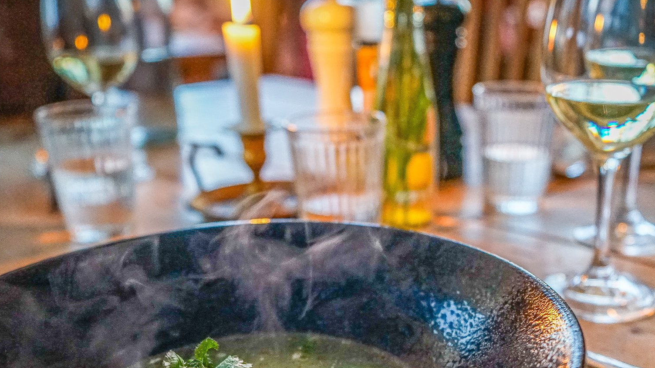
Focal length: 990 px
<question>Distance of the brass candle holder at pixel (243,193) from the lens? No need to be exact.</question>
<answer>Approx. 817 mm.</answer>
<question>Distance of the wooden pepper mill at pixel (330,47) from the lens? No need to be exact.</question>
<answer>Approx. 876 mm.</answer>
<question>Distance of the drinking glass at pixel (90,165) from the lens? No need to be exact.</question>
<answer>Approx. 774 mm.</answer>
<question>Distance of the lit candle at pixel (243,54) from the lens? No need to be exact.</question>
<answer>Approx. 779 mm.</answer>
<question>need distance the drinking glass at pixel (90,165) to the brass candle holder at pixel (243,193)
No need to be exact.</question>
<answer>Approx. 122 mm.</answer>
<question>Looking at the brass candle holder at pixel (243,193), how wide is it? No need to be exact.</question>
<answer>Approx. 89 mm.</answer>
